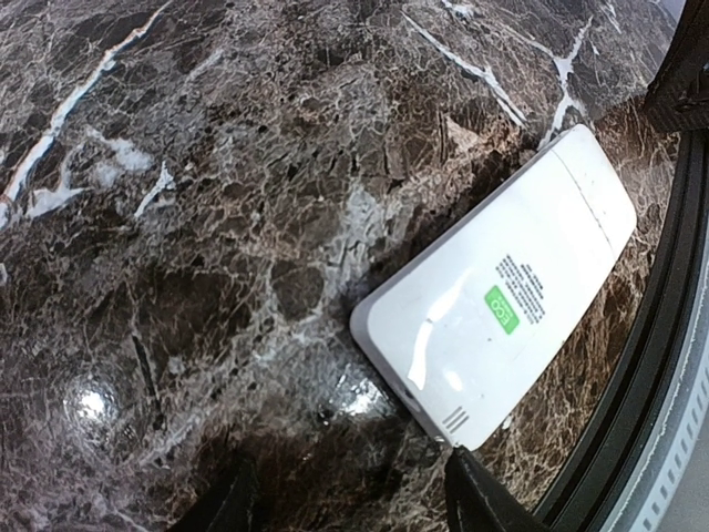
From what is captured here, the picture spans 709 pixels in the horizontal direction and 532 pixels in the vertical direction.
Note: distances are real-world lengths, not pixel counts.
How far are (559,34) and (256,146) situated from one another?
0.649 ft

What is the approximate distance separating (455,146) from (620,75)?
181 millimetres

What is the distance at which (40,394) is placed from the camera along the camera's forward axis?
81mm

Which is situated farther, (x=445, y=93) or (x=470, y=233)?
(x=445, y=93)

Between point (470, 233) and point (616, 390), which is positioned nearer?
point (470, 233)

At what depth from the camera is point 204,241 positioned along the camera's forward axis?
10.3cm

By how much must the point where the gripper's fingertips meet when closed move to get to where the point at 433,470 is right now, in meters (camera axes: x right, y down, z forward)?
(0.027, 0.012, 0.018)

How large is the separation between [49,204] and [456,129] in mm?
143

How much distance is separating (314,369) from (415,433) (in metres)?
0.039

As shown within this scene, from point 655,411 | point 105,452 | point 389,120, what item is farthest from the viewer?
point 655,411

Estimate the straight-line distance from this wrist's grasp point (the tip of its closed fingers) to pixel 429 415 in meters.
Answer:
0.025

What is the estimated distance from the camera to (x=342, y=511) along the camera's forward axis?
0.329 ft

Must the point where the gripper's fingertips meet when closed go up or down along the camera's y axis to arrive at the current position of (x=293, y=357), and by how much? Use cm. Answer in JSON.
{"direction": "up", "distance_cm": 2.9}

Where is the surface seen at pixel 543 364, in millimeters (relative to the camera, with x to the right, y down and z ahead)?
(64, 31, 108)

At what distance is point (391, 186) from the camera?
0.122 m

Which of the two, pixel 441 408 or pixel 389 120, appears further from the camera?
pixel 389 120

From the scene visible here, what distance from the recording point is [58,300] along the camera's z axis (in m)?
0.087

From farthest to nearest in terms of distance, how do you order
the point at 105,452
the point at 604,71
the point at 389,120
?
the point at 604,71 → the point at 389,120 → the point at 105,452

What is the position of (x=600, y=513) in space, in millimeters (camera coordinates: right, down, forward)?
(125, 120, 129)

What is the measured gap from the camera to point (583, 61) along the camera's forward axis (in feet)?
0.577

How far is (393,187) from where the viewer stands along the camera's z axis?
0.122m

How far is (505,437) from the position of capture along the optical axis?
120 mm

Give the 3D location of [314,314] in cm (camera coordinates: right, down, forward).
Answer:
(-0.9, 1.3, 10.8)

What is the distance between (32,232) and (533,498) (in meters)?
0.200

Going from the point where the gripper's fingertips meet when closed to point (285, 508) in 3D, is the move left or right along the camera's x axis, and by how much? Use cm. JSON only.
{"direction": "left", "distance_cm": 2.0}

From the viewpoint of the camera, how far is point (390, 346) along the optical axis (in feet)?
0.311

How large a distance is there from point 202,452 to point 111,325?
44 millimetres
